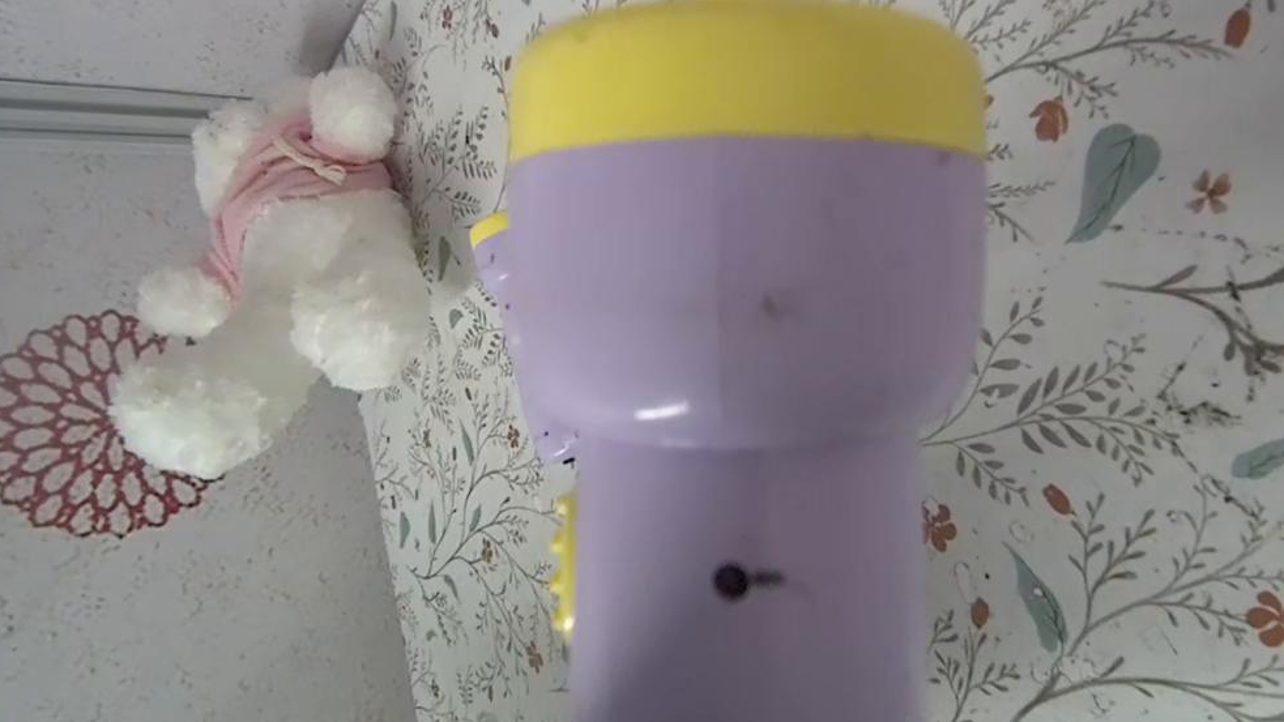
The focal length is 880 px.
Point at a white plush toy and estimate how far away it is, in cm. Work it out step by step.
Pixel: (302, 297)
Endpoints: (243, 460), (344, 66)
Size in pixels = √((344 − 243)² + (460 − 66)²) = 407 px
True size ≈ 24.1 cm
Distance from the camera = focal length × true size / size in pixels = 880 × 24.1 / 407 = 52.1 cm
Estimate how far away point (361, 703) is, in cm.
74.7
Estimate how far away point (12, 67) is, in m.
0.66
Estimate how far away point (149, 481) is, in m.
0.70
